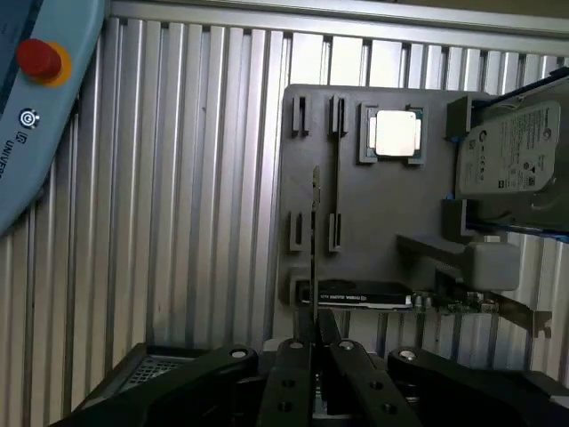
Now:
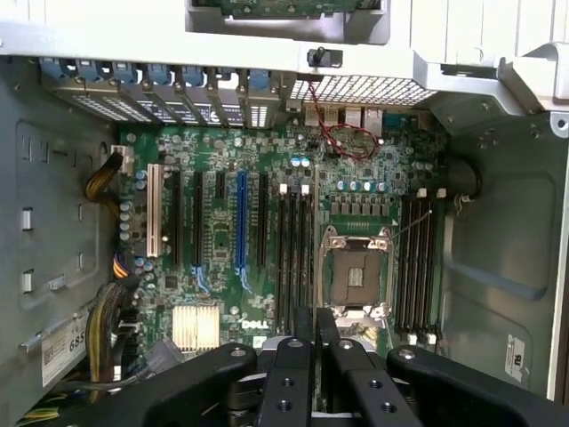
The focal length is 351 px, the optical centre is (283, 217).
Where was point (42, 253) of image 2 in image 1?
out of view
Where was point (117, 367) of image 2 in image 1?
out of view
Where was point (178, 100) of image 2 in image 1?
out of view
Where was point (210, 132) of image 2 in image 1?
hidden
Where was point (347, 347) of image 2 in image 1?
on the gripper
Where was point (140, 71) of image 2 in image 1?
out of view
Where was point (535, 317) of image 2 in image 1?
out of view
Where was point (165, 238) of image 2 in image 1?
out of view
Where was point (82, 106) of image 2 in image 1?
out of view
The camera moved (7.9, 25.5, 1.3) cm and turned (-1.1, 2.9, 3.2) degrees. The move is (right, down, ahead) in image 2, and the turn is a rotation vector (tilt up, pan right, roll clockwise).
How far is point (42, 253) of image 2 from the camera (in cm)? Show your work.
In image 1: out of view, so can't triangulate
Depth ~ 22.6 cm
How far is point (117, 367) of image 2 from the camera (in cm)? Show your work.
In image 1: out of view, so can't triangulate
Depth ~ 29.2 cm
